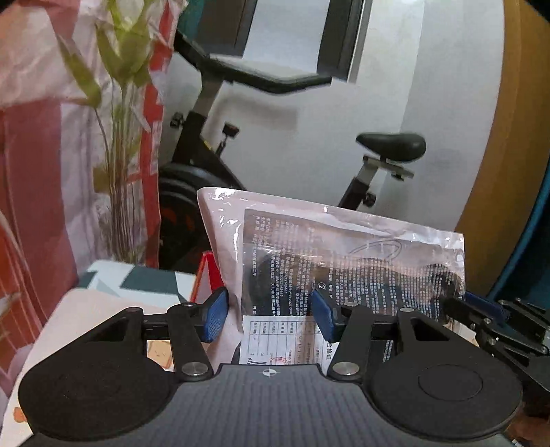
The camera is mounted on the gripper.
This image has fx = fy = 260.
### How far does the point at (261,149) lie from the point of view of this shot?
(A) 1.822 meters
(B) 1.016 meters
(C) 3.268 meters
B

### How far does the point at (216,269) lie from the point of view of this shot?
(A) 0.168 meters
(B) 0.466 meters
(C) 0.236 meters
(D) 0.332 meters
D

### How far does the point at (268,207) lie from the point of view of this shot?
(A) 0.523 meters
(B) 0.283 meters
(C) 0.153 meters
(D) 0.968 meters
C

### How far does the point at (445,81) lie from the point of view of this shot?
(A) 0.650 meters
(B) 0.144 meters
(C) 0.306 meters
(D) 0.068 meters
A

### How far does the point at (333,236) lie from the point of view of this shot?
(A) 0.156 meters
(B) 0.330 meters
A

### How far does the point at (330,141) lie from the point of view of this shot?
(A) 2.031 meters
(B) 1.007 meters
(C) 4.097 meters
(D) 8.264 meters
B

